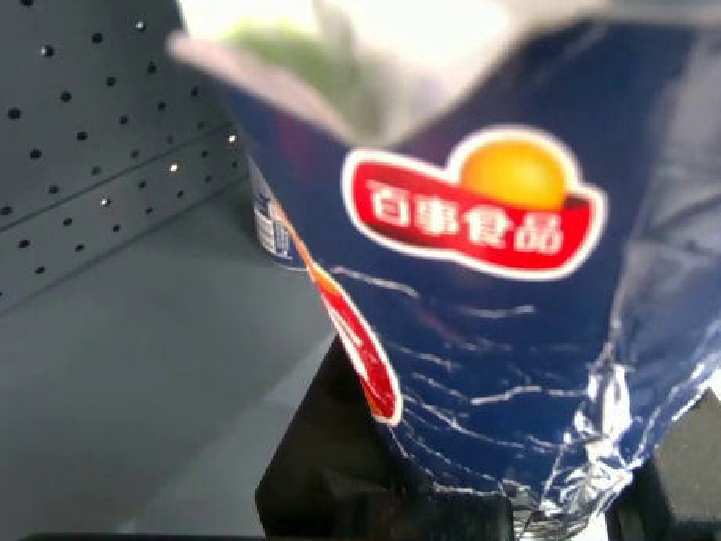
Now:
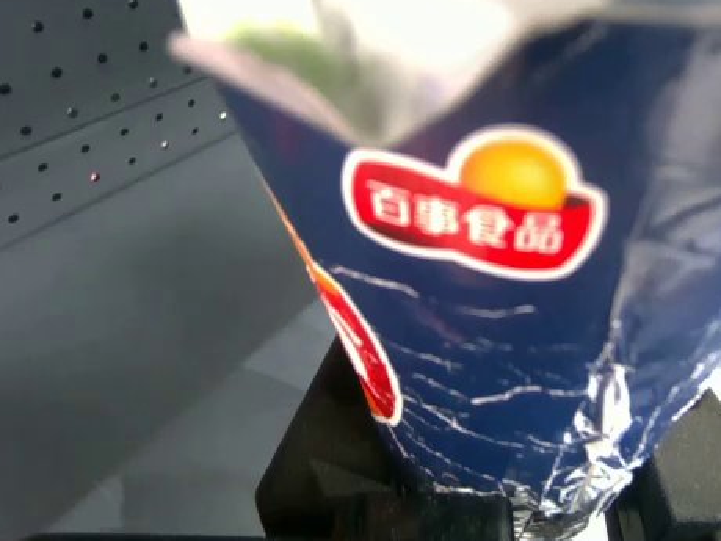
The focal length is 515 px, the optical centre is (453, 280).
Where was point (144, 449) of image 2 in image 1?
[166, 491]
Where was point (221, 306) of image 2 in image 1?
[236, 348]
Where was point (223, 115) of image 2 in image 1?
[233, 161]
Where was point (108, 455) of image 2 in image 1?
[132, 498]
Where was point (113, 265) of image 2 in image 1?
[133, 311]
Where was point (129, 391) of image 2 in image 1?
[150, 434]
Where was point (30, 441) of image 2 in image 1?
[58, 486]
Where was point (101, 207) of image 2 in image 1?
[120, 255]
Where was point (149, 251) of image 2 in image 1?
[167, 296]
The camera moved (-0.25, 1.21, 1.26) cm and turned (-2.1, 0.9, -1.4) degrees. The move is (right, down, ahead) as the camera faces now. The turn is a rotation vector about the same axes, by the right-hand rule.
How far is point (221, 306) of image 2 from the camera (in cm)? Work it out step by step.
In image 1: (236, 348)
Lens distortion: small
With the camera's turn undone = (236, 348) rotated by (2.1, -0.9, 1.4) degrees = (226, 324)
Shift in y = 324 − 306 = 18 px
Pixels from centre = 324 − 280 = 44 px
Depth = (focal length × move down − pixels from centre × move ahead) ÷ shift = (515 × 1.21 − 44 × 1.26) ÷ 18 = (623.15 − 55.44) ÷ 18 = 567.71 ÷ 18 = 31.5 cm
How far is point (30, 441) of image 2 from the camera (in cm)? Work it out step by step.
In image 1: (58, 486)
Lens distortion: too large to triangulate
Depth ≈ 24.1 cm
